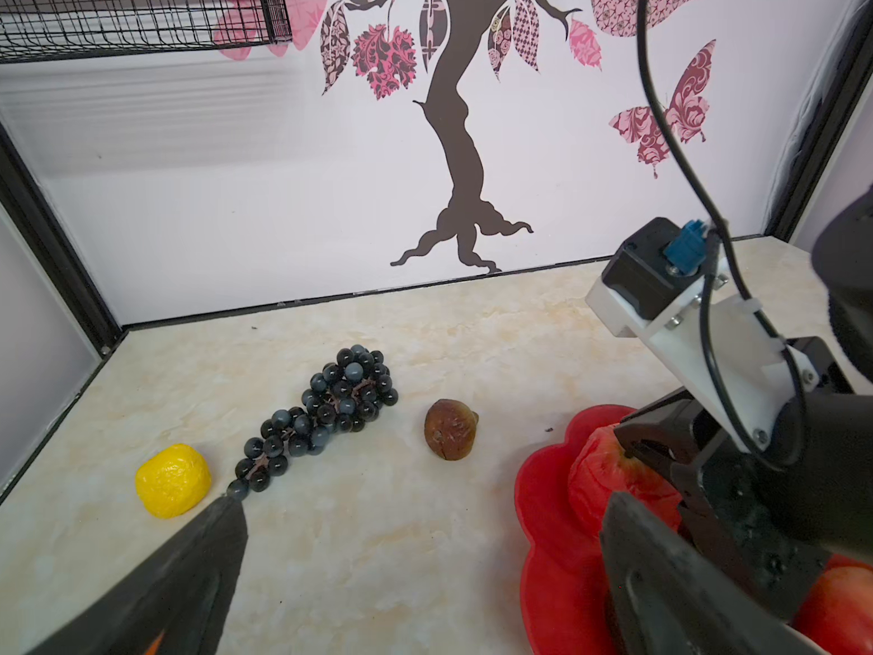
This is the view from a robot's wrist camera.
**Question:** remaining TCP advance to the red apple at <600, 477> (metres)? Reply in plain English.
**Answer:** Projected onto the approach axis, the distance from the fingertips to the red apple at <600, 477> comes to 0.115 metres.

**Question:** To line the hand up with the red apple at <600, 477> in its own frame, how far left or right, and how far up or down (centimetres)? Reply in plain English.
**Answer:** The alignment correction needed for the red apple at <600, 477> in the gripper's frame is 12.4 centimetres to the right and 12.3 centimetres down.

